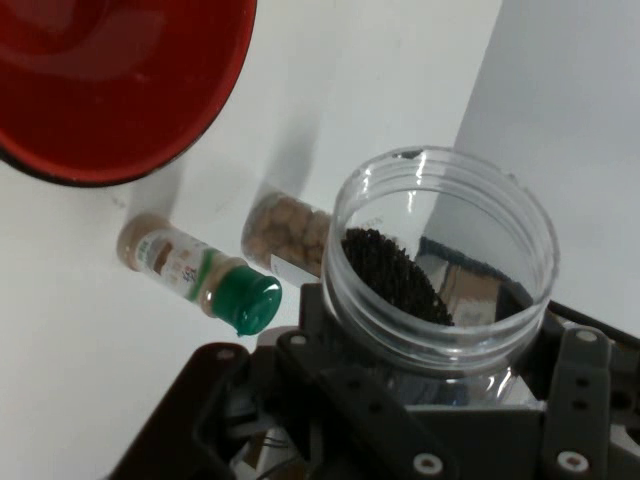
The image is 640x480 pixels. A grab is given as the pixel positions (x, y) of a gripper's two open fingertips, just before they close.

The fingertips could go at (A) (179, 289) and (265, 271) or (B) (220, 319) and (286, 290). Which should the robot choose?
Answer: A

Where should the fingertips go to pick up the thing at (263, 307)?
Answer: [[197, 333], [250, 242]]

